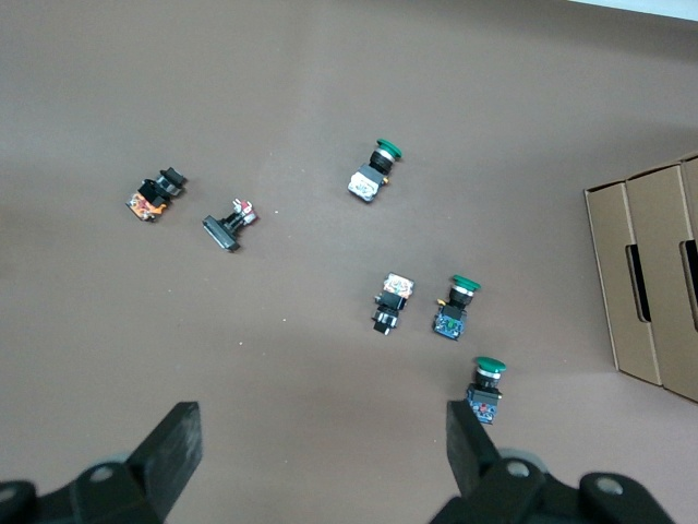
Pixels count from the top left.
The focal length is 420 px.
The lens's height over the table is fifty-six centimetres.
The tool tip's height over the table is forty centimetres.
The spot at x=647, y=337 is eight centimetres above the table.
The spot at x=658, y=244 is twelve centimetres above the table.
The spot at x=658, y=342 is nine centimetres above the table.
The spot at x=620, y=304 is three centimetres above the table.
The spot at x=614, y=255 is four centimetres above the table.
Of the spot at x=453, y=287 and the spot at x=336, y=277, the spot at x=336, y=277 is lower.
